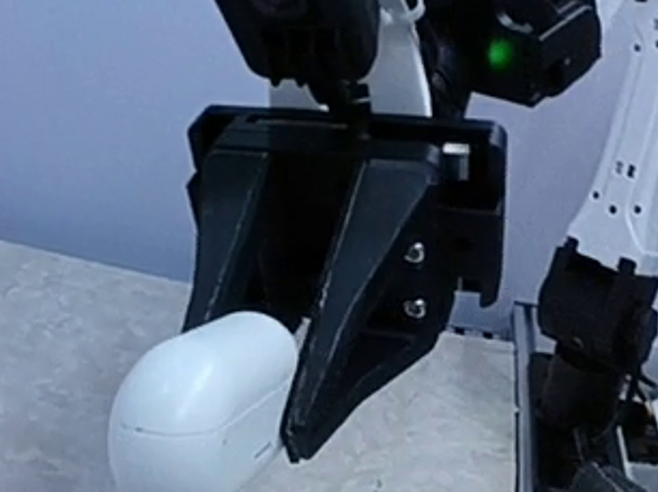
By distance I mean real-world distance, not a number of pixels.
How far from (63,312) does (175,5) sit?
335 millimetres

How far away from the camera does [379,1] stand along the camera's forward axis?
20.4cm

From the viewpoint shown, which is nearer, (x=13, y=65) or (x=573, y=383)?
(x=573, y=383)

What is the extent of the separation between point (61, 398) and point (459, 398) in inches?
12.58

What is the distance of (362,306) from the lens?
18.8 cm

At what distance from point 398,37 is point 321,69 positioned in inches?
1.49

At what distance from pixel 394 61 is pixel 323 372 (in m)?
0.101

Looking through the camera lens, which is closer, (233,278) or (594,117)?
(233,278)

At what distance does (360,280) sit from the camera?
7.41 inches

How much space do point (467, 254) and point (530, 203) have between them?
557 millimetres

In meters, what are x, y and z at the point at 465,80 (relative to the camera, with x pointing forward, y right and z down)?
(0.299, 0.056, -0.066)

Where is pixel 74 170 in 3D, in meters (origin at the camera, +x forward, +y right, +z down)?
(0.842, -0.294, -0.084)

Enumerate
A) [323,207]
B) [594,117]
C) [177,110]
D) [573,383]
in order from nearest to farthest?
[323,207] < [573,383] < [594,117] < [177,110]

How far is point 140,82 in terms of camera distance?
2.584ft

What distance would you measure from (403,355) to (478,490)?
0.337 meters

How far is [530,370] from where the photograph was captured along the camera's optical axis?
0.664m

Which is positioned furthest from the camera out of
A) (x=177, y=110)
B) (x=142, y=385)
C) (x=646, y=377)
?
(x=177, y=110)

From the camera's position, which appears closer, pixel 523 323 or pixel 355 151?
pixel 355 151

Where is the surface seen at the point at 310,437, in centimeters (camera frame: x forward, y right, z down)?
(17.9, -0.4, 4.6)

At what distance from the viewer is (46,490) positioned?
0.456 m

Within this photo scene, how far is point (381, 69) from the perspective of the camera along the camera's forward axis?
228 mm

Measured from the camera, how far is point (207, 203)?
0.700ft

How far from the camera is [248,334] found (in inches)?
6.60
